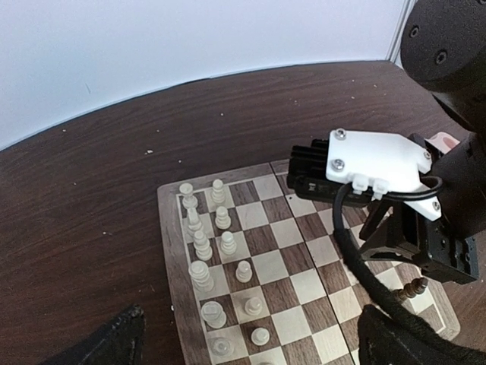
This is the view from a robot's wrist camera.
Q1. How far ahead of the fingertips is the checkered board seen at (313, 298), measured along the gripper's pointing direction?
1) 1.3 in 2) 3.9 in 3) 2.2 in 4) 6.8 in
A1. 2) 3.9 in

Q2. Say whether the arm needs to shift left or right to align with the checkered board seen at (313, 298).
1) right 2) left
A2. 1) right

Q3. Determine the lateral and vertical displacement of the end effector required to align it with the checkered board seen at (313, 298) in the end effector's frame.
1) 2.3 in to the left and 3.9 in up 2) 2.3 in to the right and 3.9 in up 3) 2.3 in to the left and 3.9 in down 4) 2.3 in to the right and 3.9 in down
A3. 4) 2.3 in to the right and 3.9 in down

